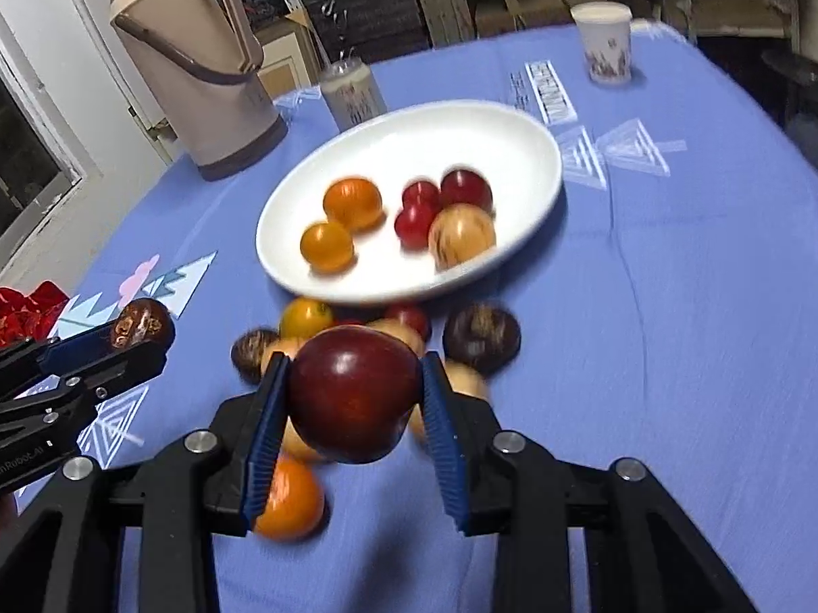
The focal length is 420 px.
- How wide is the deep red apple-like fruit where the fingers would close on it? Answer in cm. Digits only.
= 3.8
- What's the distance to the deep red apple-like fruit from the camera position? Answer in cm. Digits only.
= 10.4
